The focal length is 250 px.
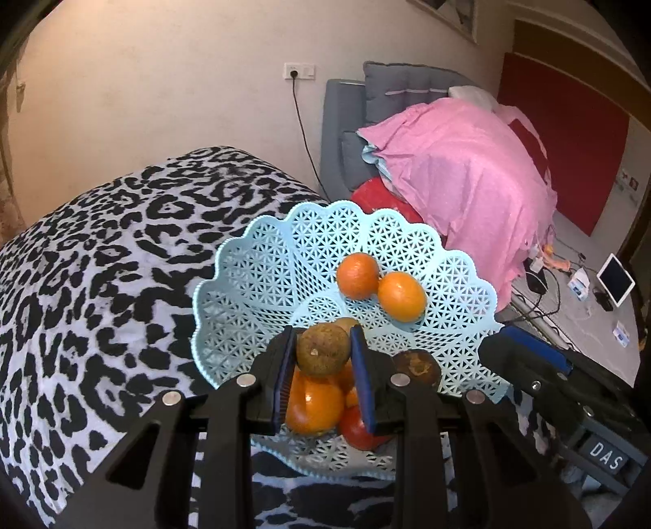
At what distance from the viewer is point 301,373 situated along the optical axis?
0.118 m

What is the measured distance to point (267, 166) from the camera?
41.6 centimetres

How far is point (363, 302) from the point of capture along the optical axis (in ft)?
0.709

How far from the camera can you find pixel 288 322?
7.70 inches

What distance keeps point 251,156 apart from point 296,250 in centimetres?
32.9

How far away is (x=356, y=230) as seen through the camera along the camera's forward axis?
23.4 cm

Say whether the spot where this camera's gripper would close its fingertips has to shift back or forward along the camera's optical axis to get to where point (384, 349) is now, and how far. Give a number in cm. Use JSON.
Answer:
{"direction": "forward", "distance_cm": 5.4}

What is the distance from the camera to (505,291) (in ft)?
2.434

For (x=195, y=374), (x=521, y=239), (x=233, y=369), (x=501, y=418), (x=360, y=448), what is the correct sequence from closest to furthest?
(x=501, y=418), (x=360, y=448), (x=233, y=369), (x=195, y=374), (x=521, y=239)

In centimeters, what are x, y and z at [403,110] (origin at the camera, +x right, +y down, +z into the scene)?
(44.6, -88.0, 114.1)

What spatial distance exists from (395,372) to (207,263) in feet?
0.675

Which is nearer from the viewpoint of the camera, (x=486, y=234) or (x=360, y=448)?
(x=360, y=448)

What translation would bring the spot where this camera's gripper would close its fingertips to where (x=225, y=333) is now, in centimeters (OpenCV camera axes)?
(-6.1, 0.6, 1.6)

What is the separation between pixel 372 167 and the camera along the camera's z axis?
1.192 m

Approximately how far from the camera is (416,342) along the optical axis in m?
0.193

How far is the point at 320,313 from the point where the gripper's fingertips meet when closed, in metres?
0.075

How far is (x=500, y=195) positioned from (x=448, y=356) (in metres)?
0.801

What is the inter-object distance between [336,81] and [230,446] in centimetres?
143.6

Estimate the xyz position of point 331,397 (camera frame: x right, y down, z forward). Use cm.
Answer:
(0.5, 6.4, 11.4)

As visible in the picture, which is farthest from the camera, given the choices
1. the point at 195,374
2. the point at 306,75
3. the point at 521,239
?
the point at 306,75

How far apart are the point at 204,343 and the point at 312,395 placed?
6.4cm

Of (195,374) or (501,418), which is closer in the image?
(501,418)

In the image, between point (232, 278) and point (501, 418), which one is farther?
point (232, 278)

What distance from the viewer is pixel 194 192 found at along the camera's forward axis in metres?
0.318

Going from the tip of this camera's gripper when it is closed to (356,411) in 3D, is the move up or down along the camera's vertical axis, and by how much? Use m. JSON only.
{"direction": "down", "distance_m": 0.038}

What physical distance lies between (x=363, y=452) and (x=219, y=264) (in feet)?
0.486

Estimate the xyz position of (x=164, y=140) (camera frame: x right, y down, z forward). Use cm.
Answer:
(-70.1, -56.6, 83.7)
